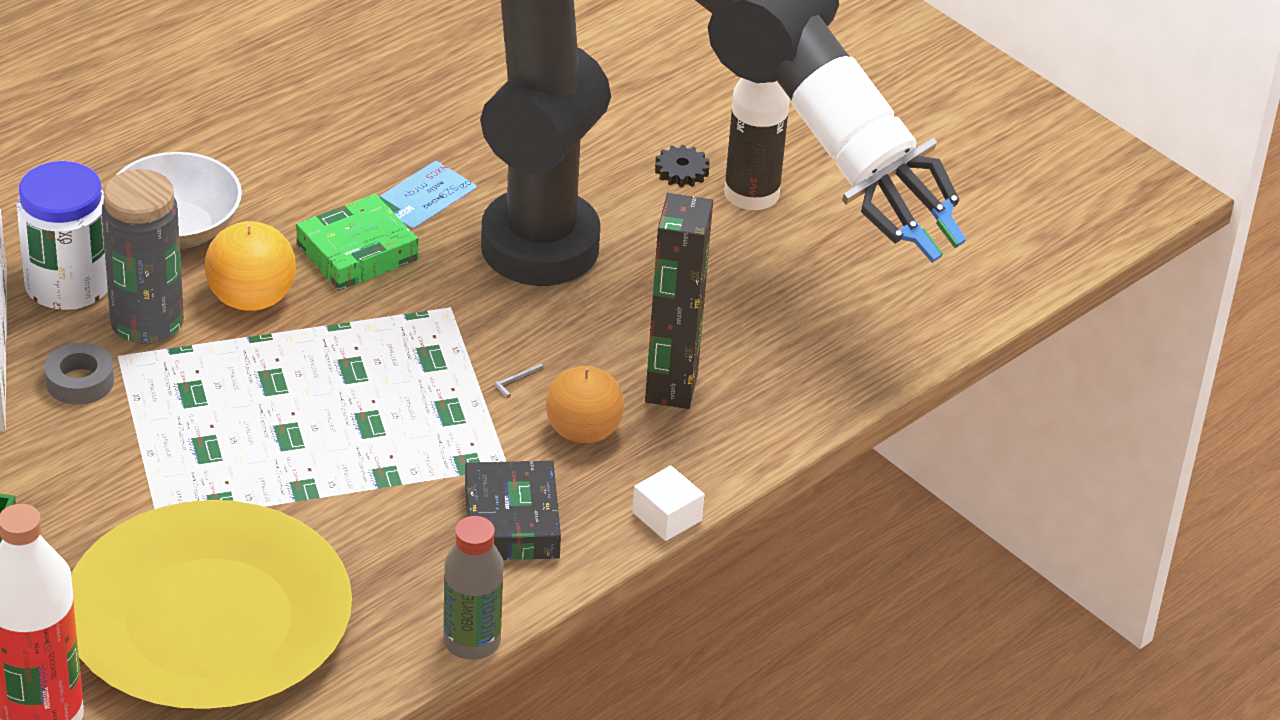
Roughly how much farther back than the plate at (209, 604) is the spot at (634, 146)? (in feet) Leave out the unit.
1.6

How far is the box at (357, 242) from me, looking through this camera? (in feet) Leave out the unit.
9.5

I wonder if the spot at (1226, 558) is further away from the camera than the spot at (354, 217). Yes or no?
Yes

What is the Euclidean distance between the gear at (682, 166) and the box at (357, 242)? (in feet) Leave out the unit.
1.1

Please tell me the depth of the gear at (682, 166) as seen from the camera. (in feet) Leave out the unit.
9.9

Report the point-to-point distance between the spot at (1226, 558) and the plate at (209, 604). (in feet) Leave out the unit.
4.6

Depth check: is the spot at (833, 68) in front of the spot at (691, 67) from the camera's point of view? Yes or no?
Yes

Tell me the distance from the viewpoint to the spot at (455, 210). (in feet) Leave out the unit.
9.7

